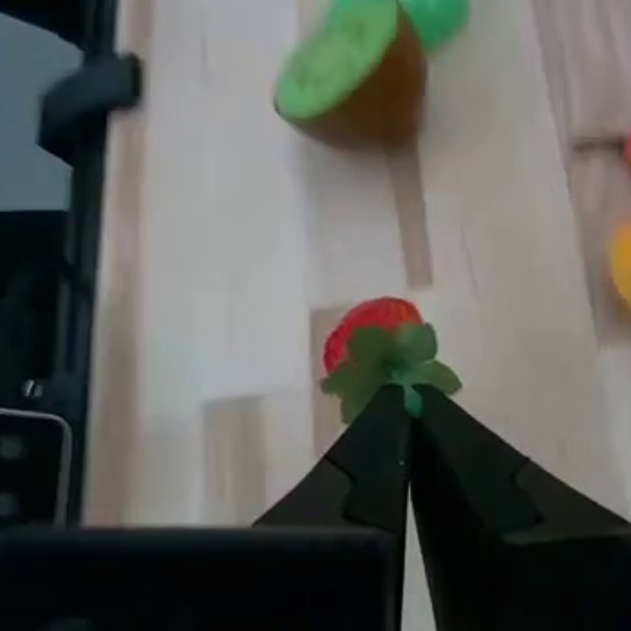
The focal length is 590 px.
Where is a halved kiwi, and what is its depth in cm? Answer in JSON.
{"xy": [349, 85], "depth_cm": 16.8}
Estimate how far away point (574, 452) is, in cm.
15.6
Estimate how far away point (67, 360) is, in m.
0.236
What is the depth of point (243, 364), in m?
0.205
